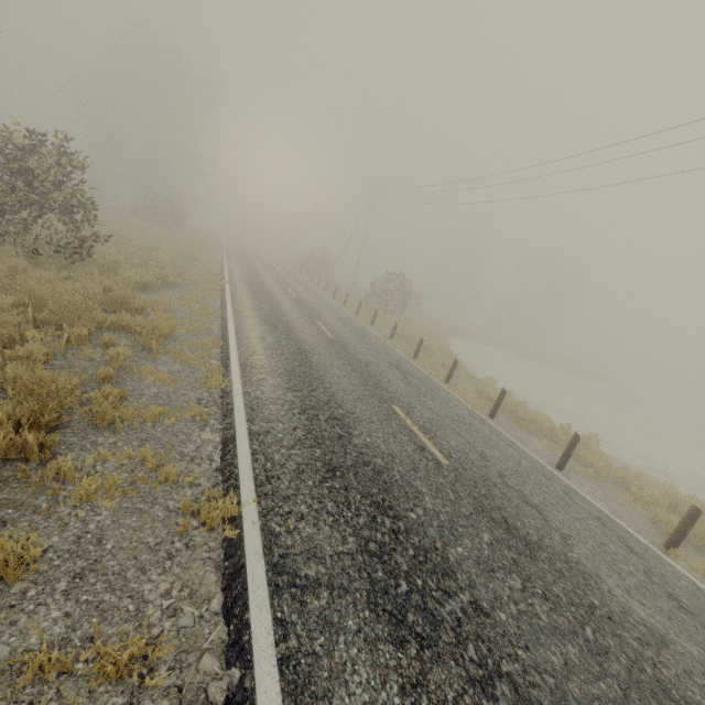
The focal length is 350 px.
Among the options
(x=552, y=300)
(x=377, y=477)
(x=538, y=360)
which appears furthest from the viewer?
(x=552, y=300)

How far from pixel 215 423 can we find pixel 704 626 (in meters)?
7.33

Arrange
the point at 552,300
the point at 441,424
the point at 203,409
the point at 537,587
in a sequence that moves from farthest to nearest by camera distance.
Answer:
the point at 552,300, the point at 441,424, the point at 203,409, the point at 537,587

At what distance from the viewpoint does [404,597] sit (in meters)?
3.48

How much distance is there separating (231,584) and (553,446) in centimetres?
1023

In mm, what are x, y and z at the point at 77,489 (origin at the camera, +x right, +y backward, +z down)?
(-2837, -3639, 1416)

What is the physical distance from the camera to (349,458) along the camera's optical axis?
554cm

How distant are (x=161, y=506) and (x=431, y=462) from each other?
4.29 m

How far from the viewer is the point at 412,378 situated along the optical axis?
38.1ft

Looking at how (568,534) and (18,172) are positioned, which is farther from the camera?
(18,172)

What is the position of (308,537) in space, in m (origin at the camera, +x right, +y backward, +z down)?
(-0.47, -3.84, 2.01)

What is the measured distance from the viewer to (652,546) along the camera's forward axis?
6.45 meters

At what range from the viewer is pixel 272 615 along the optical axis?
9.69 ft

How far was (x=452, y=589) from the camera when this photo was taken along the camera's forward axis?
3.74 meters

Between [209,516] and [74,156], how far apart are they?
496 inches

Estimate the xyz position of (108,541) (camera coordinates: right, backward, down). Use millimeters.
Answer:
(-2241, -3238, 1736)

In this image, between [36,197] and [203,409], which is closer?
[203,409]

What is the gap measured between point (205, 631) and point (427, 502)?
3.21 m

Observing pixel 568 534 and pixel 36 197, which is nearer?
pixel 568 534

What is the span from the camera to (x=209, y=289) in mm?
14430

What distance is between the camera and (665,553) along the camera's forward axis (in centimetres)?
668
